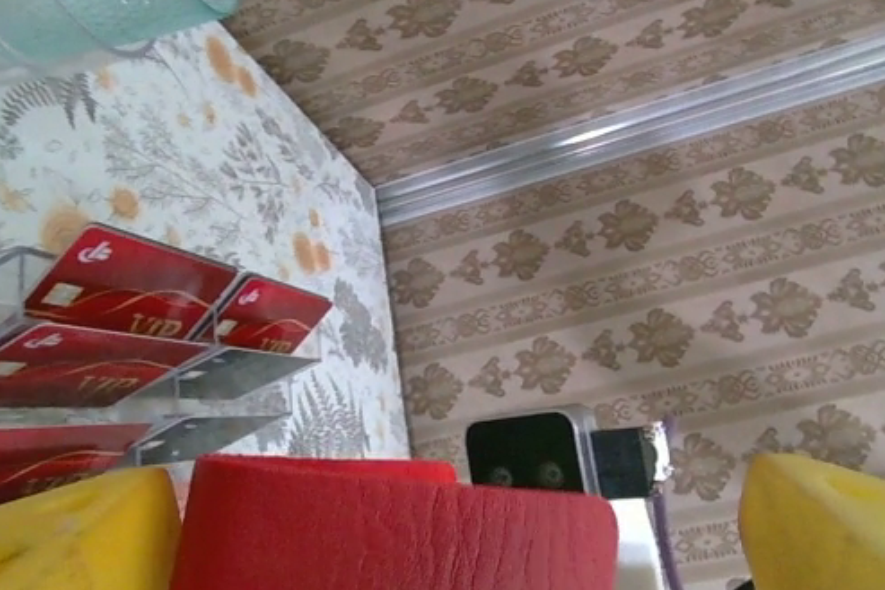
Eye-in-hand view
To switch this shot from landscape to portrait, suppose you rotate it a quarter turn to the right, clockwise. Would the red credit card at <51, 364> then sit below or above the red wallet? above
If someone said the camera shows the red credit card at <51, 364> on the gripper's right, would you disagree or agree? disagree
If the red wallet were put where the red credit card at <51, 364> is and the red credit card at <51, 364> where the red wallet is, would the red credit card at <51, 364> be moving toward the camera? yes
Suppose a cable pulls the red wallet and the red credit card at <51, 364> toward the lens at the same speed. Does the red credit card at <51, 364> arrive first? no
